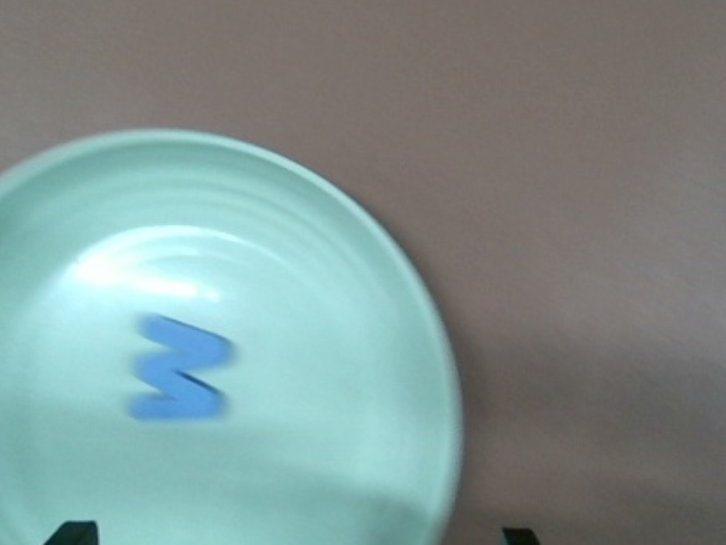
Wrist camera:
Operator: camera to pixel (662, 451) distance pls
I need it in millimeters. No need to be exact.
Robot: about 255 millimetres
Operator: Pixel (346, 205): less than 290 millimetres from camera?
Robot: yes
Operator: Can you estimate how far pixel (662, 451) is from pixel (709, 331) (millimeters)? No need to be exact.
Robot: about 49 millimetres
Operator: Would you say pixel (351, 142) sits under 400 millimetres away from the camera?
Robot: yes
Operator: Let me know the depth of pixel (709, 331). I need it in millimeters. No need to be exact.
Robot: about 257 millimetres
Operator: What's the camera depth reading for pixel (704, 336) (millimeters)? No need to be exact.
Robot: about 257 millimetres
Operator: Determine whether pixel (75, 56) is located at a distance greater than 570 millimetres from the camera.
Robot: no
